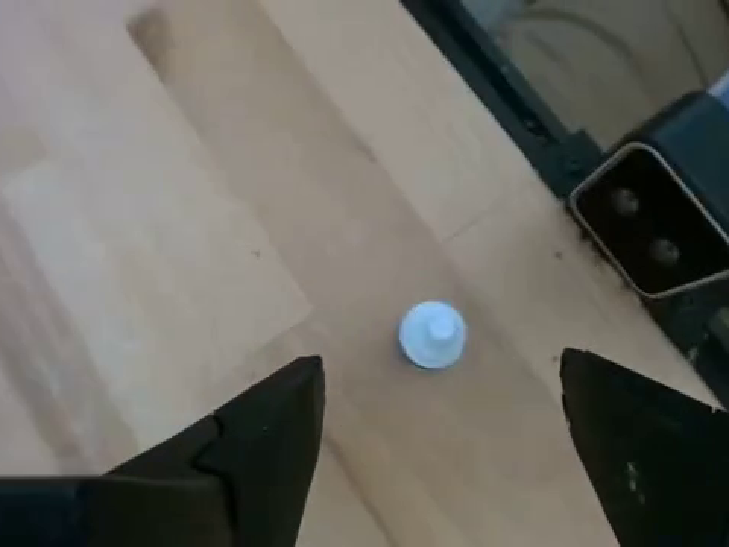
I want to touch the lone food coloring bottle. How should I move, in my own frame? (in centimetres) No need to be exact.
The fingertips need to go 0 cm left, 0 cm up and 1 cm forward.

